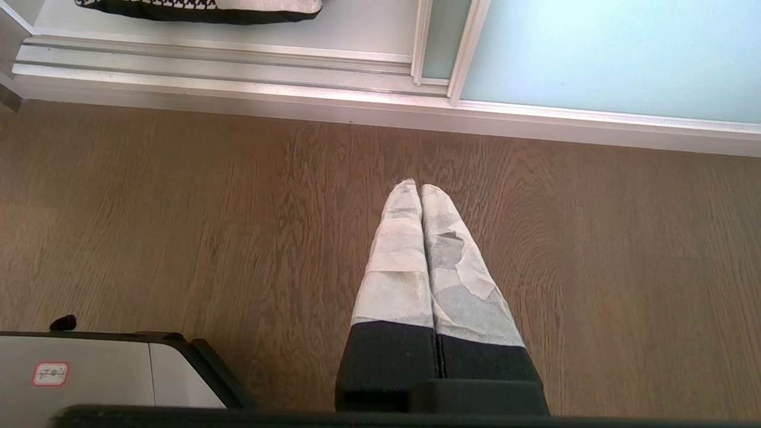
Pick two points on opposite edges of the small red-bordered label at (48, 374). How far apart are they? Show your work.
Real size ~ 3.5 cm
Edges: (33, 374), (68, 374)
Size in pixels = 68 - 33 = 35 px
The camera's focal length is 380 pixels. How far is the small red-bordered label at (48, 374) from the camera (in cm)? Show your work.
Distance = focal length * real size / size in pixels = 380 * 3.5 / 35 = 38.0 cm
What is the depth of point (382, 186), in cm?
71.6
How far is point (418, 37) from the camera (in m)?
0.593
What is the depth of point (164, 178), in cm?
71.3
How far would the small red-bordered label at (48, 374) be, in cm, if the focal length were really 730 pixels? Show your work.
Distance = focal length * real size / size in pixels = 730 * 3.5 / 35 = 73.0 cm
